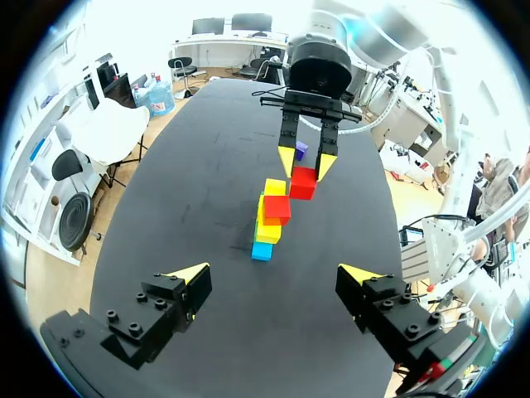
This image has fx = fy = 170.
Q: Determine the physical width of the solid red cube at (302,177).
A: 0.031 metres
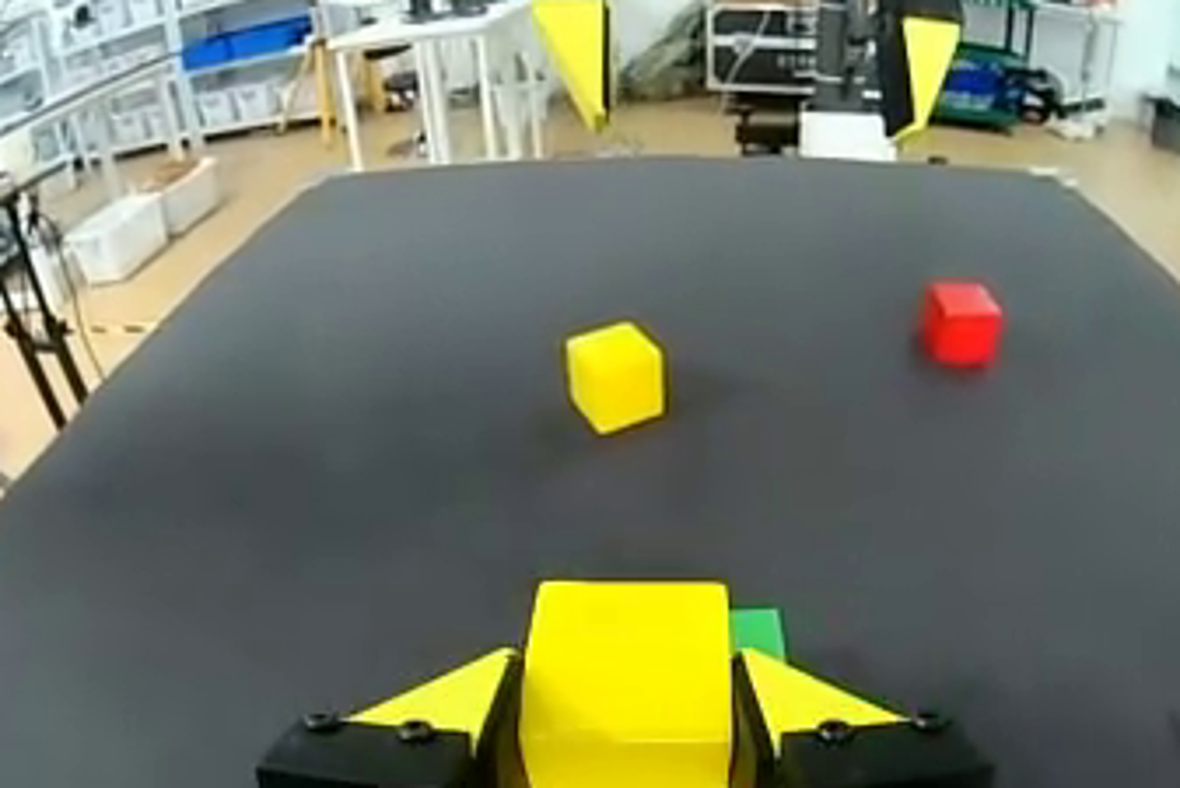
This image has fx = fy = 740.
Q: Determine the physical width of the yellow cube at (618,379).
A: 0.039 metres
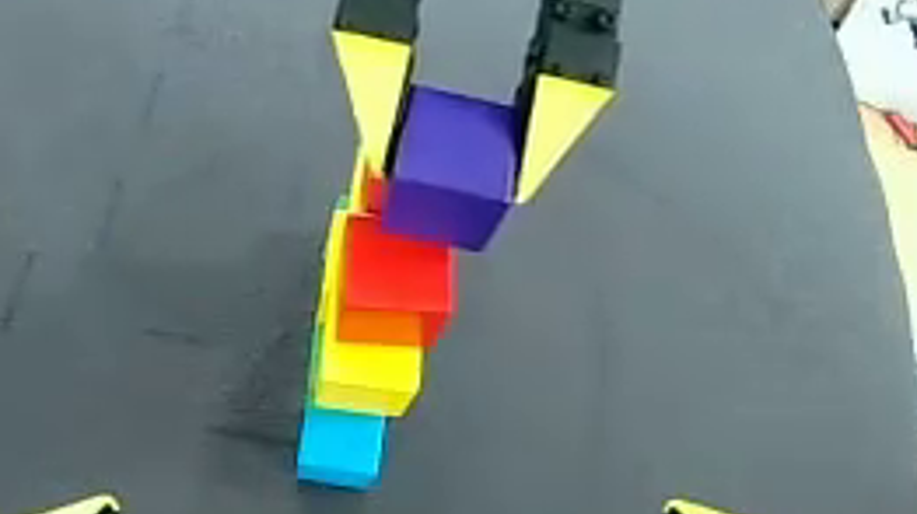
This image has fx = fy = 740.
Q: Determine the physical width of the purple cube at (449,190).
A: 0.031 metres
